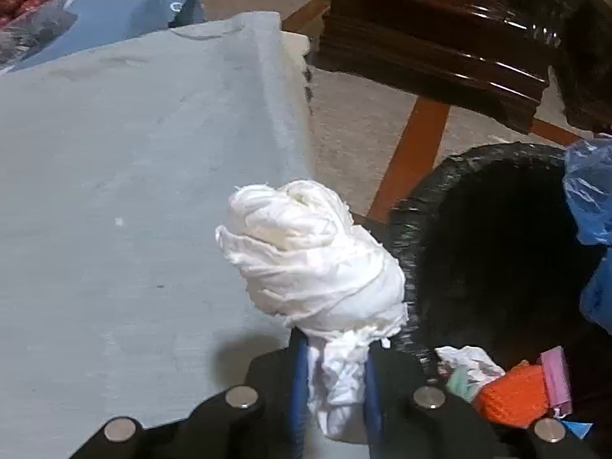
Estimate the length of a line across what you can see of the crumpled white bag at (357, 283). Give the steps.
Real size ≈ 3.6 cm
Opposite edges: (285, 324), (397, 261)
Size in the image = √((397 − 285)² + (324 − 261)²) = 129 px
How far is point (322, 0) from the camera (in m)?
1.88
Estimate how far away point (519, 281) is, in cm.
42.4
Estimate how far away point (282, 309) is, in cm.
10.5
